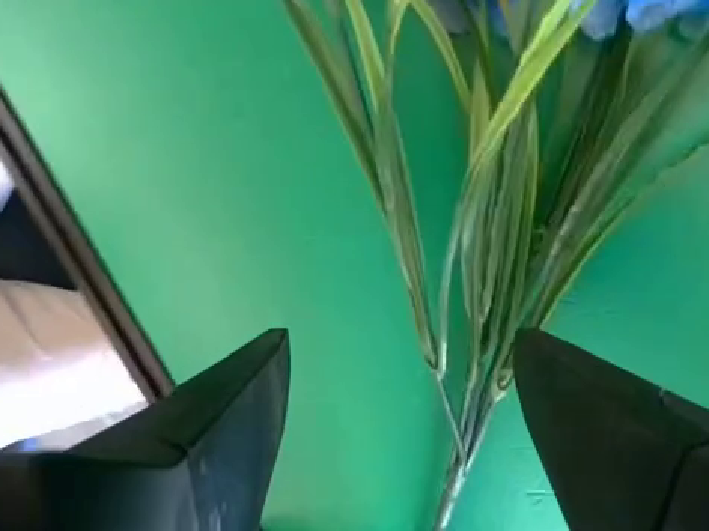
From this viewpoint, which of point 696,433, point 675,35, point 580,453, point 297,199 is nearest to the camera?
point 696,433

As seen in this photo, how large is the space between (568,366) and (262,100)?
12.4cm

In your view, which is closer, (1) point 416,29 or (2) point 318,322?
(1) point 416,29

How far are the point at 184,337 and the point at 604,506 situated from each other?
16.7 centimetres

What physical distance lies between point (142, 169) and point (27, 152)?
5.0 cm

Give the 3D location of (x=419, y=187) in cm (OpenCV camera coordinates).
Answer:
(2.0, -2.4, 15.3)

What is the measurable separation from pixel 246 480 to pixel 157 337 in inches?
5.85

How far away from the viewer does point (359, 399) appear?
18.8cm

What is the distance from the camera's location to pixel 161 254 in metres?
0.19

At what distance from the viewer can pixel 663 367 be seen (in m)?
0.15

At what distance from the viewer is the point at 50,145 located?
7.56 inches

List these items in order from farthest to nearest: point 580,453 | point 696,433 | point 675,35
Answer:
point 675,35, point 580,453, point 696,433

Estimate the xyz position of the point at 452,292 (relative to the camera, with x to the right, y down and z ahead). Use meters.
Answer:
(0.032, 0.009, 0.160)

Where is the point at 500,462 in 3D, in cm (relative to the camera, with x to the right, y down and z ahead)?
(5.3, 7.1, 17.7)

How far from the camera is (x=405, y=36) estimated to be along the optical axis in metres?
0.14

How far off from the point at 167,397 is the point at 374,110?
98 mm

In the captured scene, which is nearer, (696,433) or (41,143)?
(696,433)

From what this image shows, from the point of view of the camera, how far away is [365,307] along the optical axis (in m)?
0.17

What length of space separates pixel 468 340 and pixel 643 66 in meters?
0.09

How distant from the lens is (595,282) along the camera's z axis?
147mm

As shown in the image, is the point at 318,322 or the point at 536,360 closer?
the point at 536,360

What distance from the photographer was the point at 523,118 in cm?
12.4

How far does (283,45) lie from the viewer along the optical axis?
0.499ft
